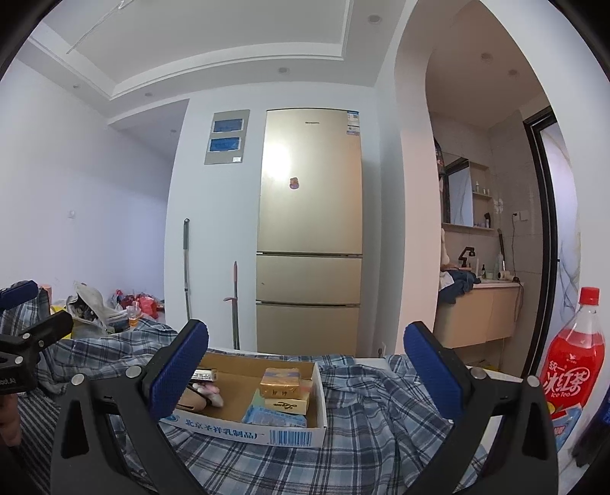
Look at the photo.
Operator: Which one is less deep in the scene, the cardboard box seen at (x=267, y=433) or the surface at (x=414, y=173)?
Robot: The cardboard box seen at (x=267, y=433)
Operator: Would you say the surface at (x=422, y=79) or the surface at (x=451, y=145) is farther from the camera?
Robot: The surface at (x=451, y=145)
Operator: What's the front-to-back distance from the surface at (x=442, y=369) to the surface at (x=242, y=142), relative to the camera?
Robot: 62.9 inches
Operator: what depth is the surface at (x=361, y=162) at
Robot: 44.6 inches
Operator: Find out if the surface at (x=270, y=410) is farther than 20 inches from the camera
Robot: No
